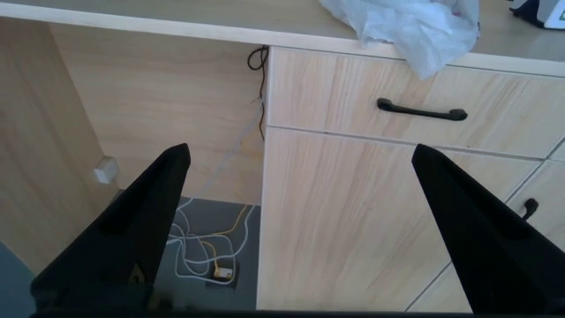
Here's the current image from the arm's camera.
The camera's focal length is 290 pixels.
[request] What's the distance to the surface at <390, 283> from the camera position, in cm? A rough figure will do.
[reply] 76 centimeters.
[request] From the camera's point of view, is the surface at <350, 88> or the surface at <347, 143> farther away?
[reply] The surface at <347, 143>.
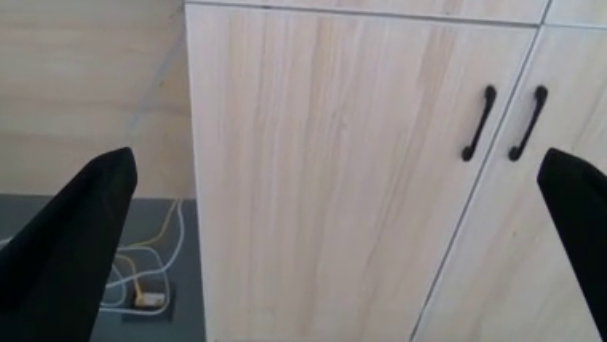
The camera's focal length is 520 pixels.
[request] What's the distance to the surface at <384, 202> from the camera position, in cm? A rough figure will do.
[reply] 85 centimeters.
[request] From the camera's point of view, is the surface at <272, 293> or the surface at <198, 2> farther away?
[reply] The surface at <272, 293>.
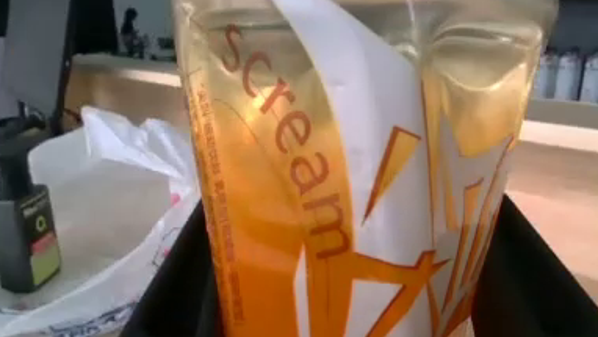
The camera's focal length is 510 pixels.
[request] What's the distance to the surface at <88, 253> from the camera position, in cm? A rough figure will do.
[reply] 54 centimeters.
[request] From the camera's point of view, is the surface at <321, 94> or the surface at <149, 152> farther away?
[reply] The surface at <149, 152>.
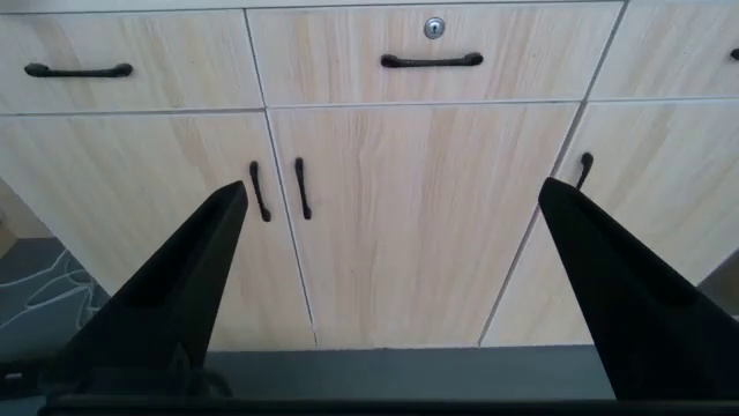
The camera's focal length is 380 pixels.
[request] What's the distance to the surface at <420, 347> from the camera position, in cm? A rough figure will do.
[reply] 105 centimeters.
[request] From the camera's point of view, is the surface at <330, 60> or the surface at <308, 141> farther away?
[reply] The surface at <308, 141>.
